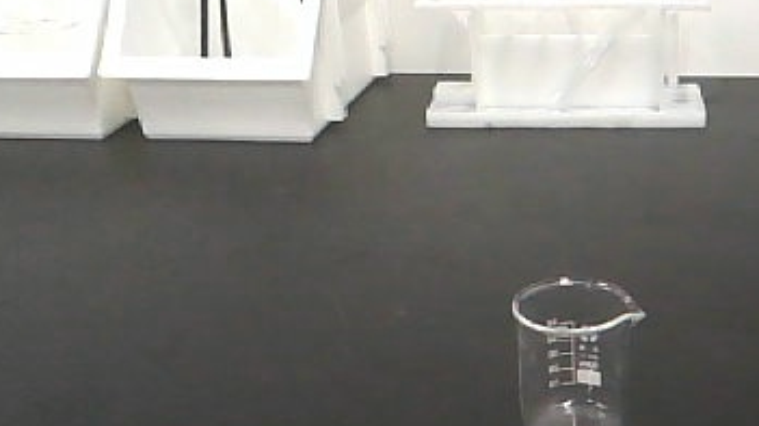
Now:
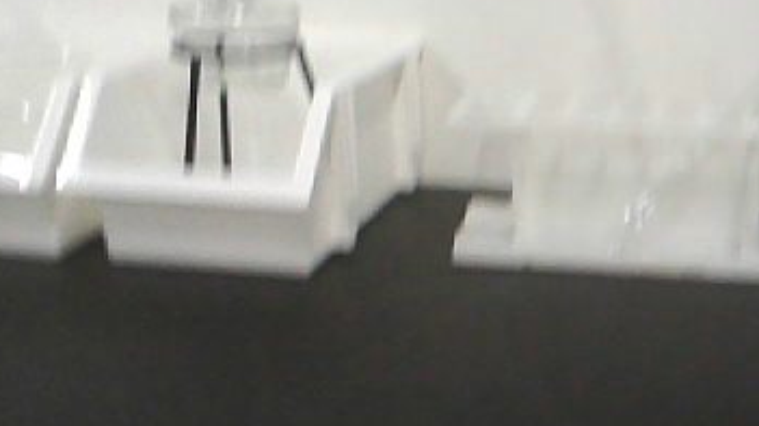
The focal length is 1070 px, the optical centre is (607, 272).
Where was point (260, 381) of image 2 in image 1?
[289, 208]
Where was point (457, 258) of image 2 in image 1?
[430, 120]
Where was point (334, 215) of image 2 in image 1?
[327, 91]
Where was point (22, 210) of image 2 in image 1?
[69, 99]
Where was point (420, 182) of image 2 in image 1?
[391, 71]
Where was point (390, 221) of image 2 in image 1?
[371, 97]
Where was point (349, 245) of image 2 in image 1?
[341, 115]
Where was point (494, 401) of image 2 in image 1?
[471, 211]
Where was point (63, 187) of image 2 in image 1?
[104, 73]
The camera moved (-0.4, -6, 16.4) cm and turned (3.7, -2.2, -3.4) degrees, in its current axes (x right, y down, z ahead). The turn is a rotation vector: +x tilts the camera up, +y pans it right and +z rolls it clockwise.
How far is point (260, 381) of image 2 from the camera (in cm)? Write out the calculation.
Match in image 1: (289, 208)
Lens distortion: small
Without the rotation = (289, 208) rotated by (-3.7, 2.2, 3.4) degrees = (336, 260)
Disparity in y = 260 - 381 = -121 px
Pixels from centre = 260 - 272 = -12 px
Depth = (focal length * move down - pixels from centre * move ahead) / disparity = (1070 * (-6) - (-12) * 16.4) / (-121) = (-6420 - (-196.8)) / (-121) = -6223.2 / (-121) = 51.4 cm
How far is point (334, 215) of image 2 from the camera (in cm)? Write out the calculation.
Match in image 1: (327, 91)
Lens distortion: small
Without the rotation = (327, 91) rotated by (-3.7, 2.2, 3.4) degrees = (382, 148)
Disparity in y = 148 - 215 = -67 px
Pixels from centre = 148 - 272 = -124 px
Depth = (focal length * move down - pixels from centre * move ahead) / disparity = (1070 * (-6) - (-124) * 16.4) / (-67) = (-6420 - (-2033.6)) / (-67) = -4386.4 / (-67) = 65.5 cm
